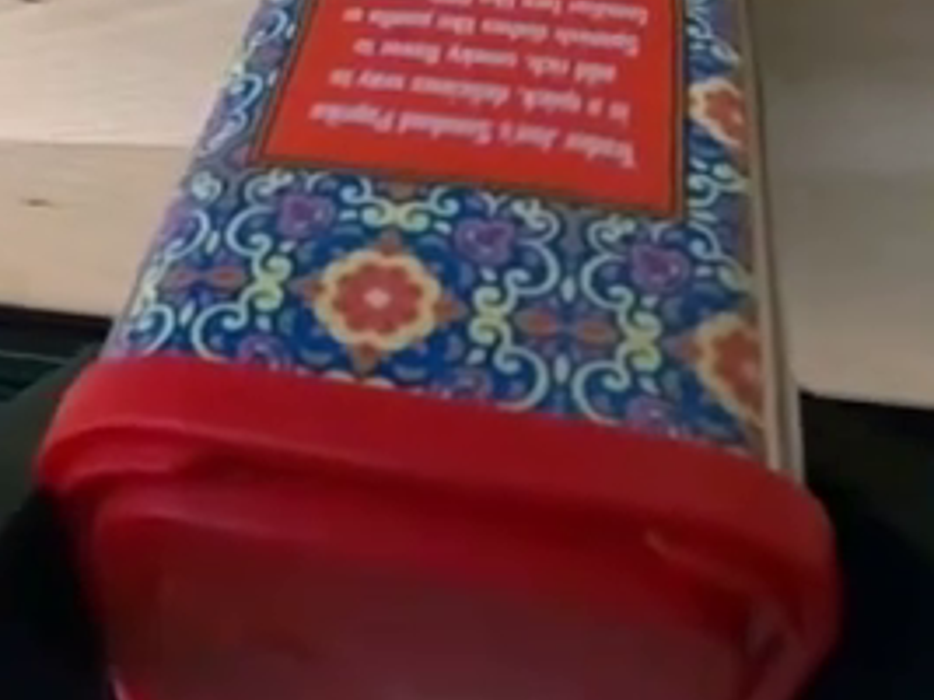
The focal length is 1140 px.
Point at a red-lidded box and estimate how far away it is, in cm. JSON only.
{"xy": [425, 449], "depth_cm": 6.1}
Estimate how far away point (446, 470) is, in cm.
6.1
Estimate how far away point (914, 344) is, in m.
0.153
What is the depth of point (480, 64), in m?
0.084
